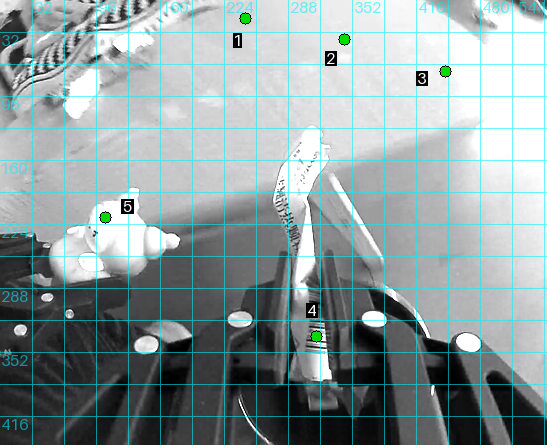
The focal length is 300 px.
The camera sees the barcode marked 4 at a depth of 10.7cm.
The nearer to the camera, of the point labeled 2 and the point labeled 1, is the point labeled 2.
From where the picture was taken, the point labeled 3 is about 25.5cm away.
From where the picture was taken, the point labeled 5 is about 15.3cm away.
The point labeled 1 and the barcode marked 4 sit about 52.3cm from each other.
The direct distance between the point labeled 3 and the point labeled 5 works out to 33.4cm.
